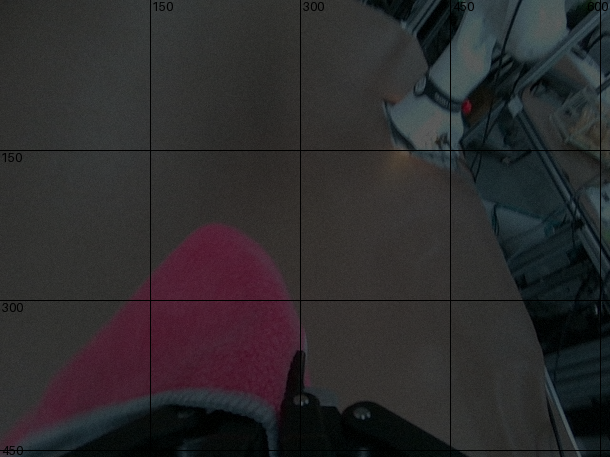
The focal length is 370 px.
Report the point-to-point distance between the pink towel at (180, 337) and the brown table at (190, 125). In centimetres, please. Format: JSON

{"result_cm": 54.3}

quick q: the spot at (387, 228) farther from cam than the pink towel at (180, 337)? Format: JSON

{"result": true}

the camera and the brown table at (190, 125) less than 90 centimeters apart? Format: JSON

{"result": true}

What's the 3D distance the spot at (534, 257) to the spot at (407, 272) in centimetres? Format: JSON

{"result_cm": 124.7}

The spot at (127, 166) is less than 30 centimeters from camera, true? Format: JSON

{"result": false}

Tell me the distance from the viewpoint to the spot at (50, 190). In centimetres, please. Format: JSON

{"result_cm": 47.5}

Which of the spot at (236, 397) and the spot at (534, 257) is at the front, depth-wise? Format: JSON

{"result": "spot at (236, 397)"}

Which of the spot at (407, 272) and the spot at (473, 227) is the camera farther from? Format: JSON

{"result": "spot at (473, 227)"}

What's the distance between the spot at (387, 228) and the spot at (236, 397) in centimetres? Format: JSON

{"result_cm": 65.7}

